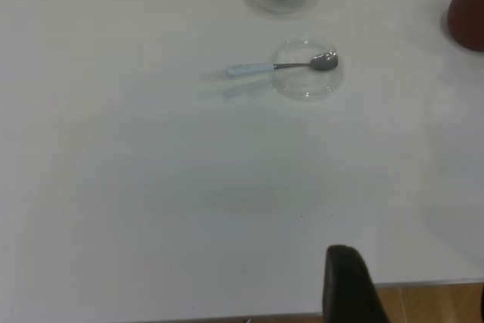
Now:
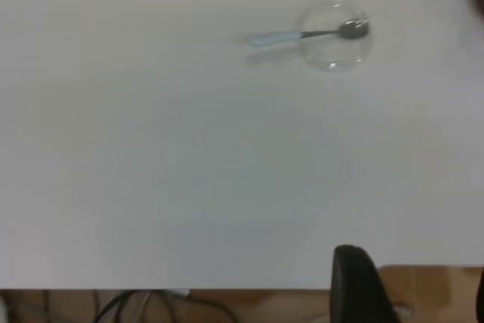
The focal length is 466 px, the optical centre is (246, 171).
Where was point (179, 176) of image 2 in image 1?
[157, 205]
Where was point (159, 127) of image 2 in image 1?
[136, 158]
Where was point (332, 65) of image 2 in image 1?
[306, 95]
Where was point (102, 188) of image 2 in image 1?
[76, 221]
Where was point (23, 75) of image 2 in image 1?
out of view
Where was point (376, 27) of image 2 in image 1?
[345, 59]
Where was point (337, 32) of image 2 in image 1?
[308, 65]
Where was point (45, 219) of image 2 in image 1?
[14, 256]
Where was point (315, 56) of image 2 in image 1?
[289, 87]
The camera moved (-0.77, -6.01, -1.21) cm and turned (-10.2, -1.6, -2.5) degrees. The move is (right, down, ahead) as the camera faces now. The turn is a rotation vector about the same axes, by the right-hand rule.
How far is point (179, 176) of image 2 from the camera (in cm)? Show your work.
Match in image 1: (157, 205)
Lens distortion: small
Corrected for the turn = (157, 205) rotated by (10.2, 1.6, 2.5) degrees = (171, 118)
Shift in y = 118 - 176 = -58 px
Pixels from centre = 118 - 171 = -53 px
Depth = (focal length * move down - pixels from centre * move ahead) / shift = (466 * (-6.01) - (-53) * (-1.21)) / (-58) = (-2800.66 - 64.13) / (-58) = -2864.79 / (-58) = 49.4 cm
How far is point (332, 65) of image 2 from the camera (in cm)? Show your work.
Match in image 1: (306, 95)
Lens distortion: small
Corrected for the turn = (306, 95) rotated by (10.2, 1.6, 2.5) degrees = (328, 9)
Shift in y = 9 - 65 = -56 px
Pixels from centre = 9 - 171 = -162 px
Depth = (focal length * move down - pixels from centre * move ahead) / shift = (466 * (-6.01) - (-162) * (-1.21)) / (-56) = (-2800.66 - 196.02) / (-56) = -2996.68 / (-56) = 53.5 cm
